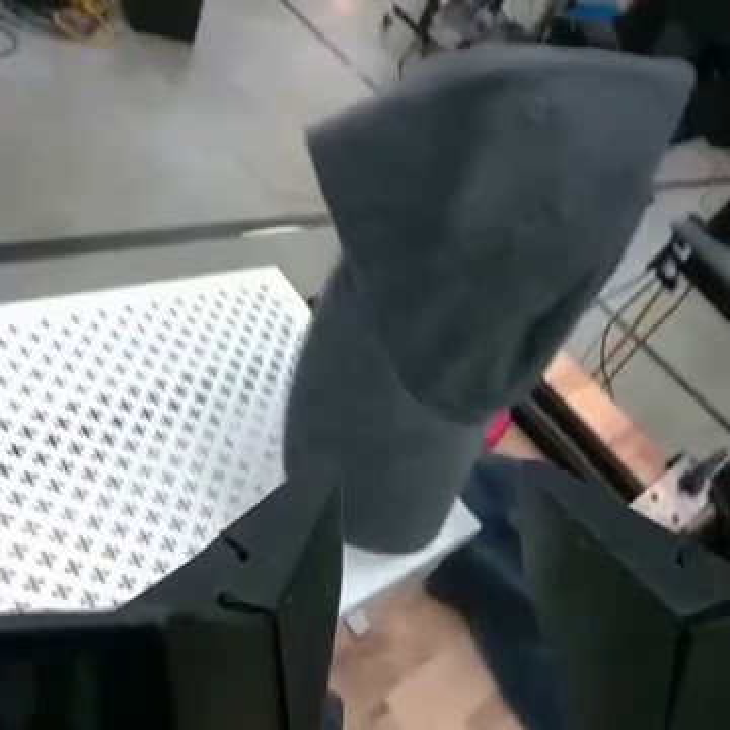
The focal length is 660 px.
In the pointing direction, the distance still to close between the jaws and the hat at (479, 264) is 12.8 cm.
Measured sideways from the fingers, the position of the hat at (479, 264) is 2.4 cm right.
